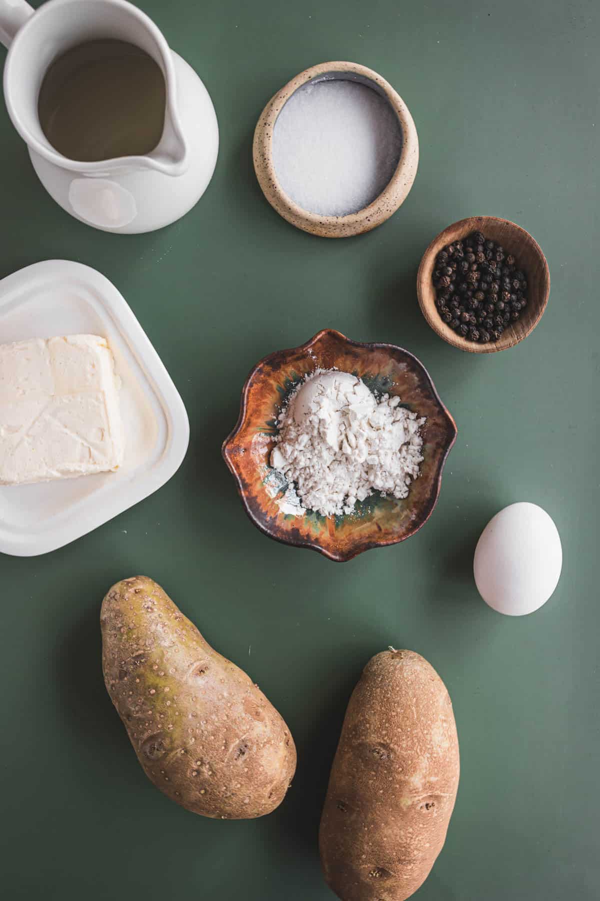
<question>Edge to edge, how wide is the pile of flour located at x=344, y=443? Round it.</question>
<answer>~7 cm.</answer>
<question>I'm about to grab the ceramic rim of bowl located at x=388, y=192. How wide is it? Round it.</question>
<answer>~8 cm.</answer>
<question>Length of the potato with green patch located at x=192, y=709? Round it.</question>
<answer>~13 cm.</answer>
